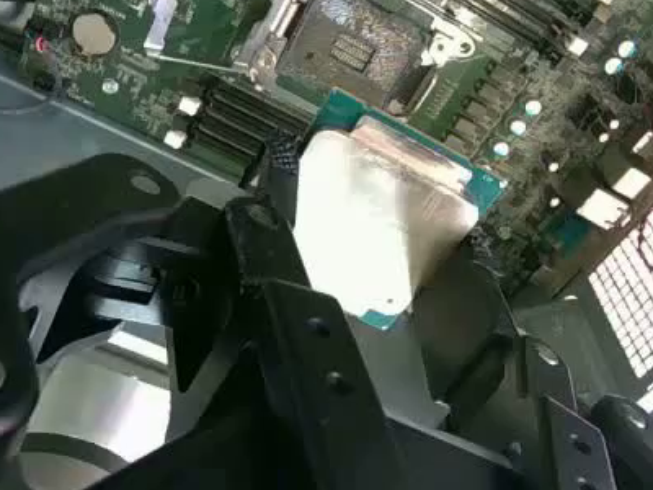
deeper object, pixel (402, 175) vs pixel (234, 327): Pixel (402, 175)
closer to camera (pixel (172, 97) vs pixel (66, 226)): Pixel (66, 226)
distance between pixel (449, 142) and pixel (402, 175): 202mm
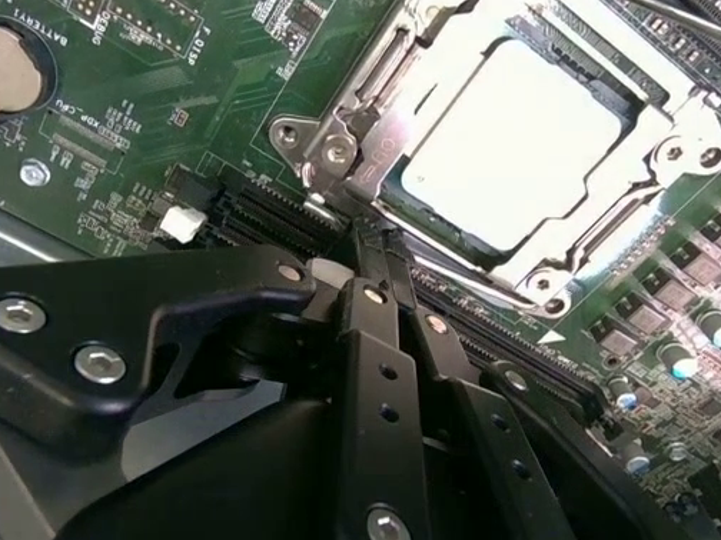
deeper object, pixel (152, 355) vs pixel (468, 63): Pixel (468, 63)
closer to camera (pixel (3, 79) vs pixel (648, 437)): Pixel (3, 79)
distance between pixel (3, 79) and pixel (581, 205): 146mm
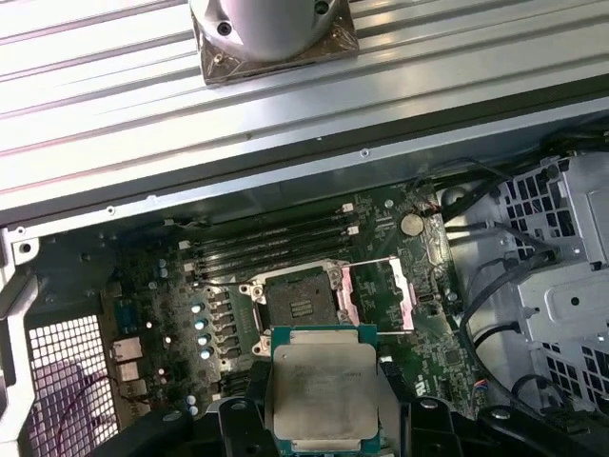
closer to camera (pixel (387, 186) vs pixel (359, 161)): Pixel (359, 161)
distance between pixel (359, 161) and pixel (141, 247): 237mm
